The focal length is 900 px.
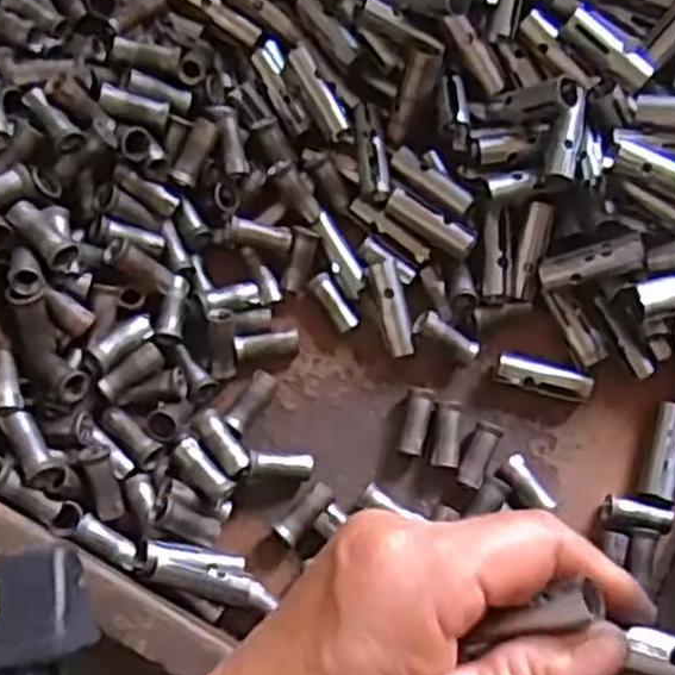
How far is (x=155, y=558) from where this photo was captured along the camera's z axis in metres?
0.300

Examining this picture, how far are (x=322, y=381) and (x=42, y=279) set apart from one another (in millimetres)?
110

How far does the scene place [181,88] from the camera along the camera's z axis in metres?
0.349

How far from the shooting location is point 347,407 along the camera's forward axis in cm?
34.7

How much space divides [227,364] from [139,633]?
0.356ft

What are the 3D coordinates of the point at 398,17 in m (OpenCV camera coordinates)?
(0.023, -0.120, 0.342)

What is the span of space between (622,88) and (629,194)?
0.128 feet

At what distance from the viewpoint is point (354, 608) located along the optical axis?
201mm

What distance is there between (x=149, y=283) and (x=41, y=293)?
0.130 feet

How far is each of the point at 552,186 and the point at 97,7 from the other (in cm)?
18.5

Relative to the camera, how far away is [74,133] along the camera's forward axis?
31.1 cm

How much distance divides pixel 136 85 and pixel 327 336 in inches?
4.58

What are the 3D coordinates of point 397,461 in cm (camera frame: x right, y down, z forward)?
(2.3, 4.7, 34.0)

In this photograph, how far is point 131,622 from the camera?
26.9 centimetres

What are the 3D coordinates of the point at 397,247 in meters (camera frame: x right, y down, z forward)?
(0.024, -0.036, 0.356)

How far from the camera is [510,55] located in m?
0.351

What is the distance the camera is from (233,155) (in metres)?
0.347

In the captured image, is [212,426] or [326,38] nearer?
[212,426]

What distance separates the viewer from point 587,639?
218 mm
